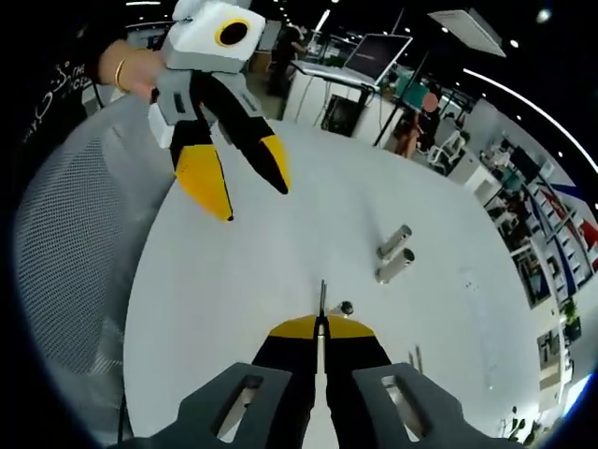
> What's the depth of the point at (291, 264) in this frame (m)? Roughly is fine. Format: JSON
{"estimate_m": 0.24}
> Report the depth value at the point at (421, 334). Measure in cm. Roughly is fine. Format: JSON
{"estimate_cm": 23}
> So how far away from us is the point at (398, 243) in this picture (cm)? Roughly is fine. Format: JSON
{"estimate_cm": 26}
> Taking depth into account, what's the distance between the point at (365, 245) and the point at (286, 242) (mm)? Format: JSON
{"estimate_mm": 124}
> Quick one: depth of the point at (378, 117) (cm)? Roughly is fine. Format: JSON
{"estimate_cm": 174}
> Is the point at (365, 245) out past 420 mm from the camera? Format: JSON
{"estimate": false}
